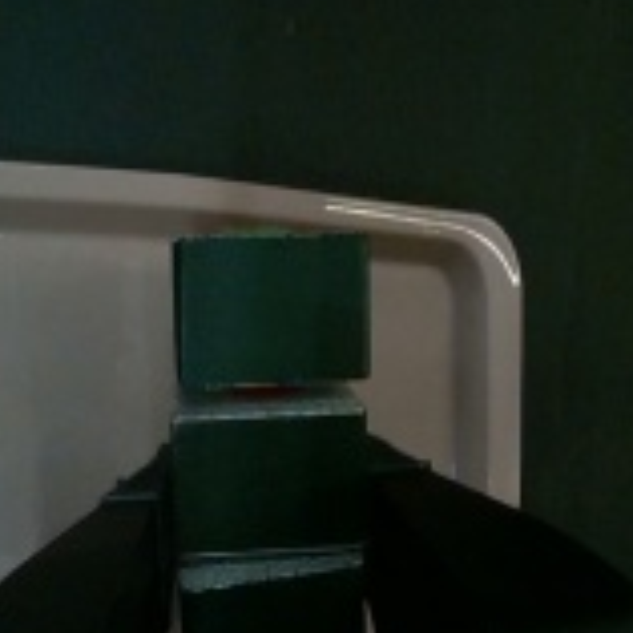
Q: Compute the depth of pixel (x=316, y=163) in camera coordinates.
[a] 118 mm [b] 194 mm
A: b
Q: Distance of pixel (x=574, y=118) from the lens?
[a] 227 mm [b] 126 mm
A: a
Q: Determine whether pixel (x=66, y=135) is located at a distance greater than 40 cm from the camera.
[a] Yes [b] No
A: b
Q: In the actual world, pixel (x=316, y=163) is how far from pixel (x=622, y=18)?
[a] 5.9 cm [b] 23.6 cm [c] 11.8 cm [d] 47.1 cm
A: c
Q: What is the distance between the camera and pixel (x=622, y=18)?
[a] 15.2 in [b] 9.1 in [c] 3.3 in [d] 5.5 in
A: b
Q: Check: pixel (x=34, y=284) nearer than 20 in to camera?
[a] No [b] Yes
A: b
